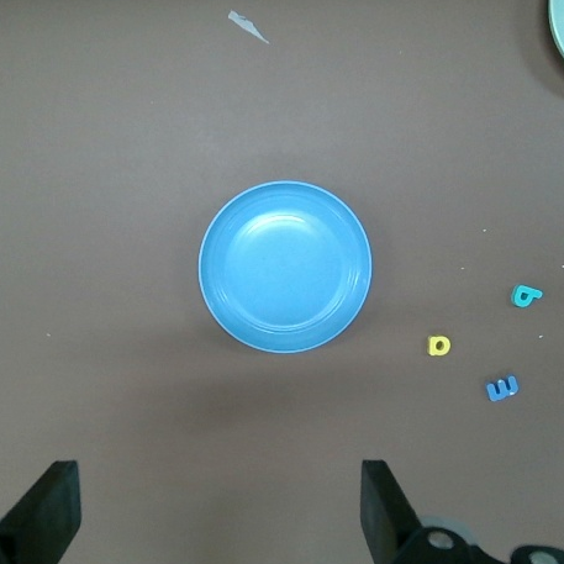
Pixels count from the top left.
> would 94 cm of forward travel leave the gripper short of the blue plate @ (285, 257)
nope
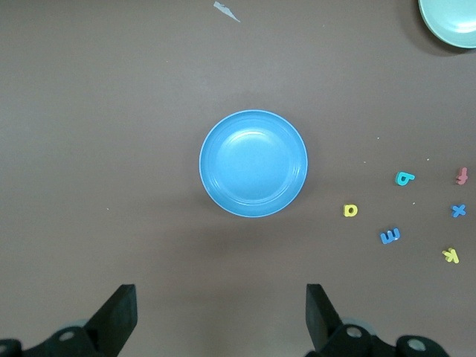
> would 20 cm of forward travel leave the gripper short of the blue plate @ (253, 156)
yep
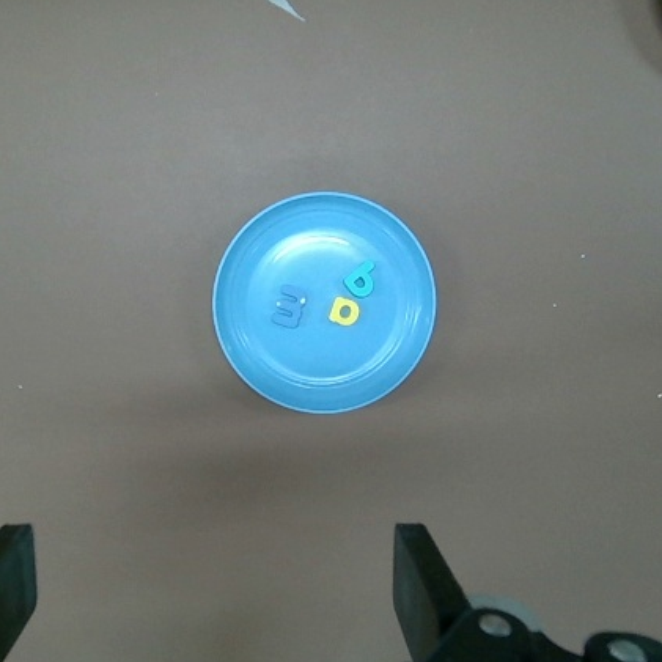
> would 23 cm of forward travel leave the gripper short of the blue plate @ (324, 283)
yep
